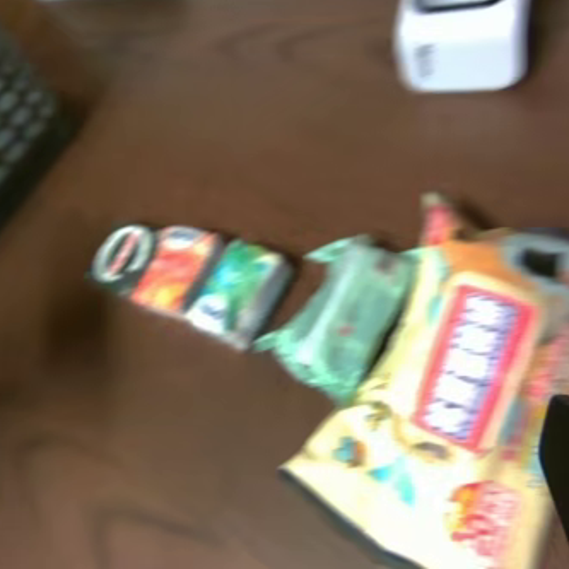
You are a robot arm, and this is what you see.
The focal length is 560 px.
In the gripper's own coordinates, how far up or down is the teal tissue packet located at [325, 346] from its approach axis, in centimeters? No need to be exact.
Go 12 centimetres down.
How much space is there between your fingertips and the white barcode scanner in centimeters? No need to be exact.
39 centimetres from the fingertips.
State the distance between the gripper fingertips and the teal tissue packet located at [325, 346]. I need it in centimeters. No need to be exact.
Close to 25 centimetres.
